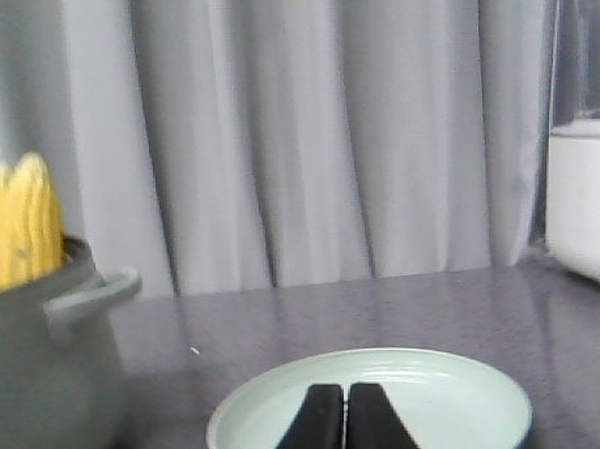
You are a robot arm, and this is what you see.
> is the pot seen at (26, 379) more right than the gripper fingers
nope
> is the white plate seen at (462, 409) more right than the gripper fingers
yep
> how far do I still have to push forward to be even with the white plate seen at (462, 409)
26.9 cm
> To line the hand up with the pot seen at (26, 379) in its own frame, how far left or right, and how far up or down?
left 17.0 cm, then down 10.8 cm
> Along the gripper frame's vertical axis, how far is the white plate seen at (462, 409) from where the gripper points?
down 17.2 cm
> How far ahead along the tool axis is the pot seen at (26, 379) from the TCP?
20.4 cm
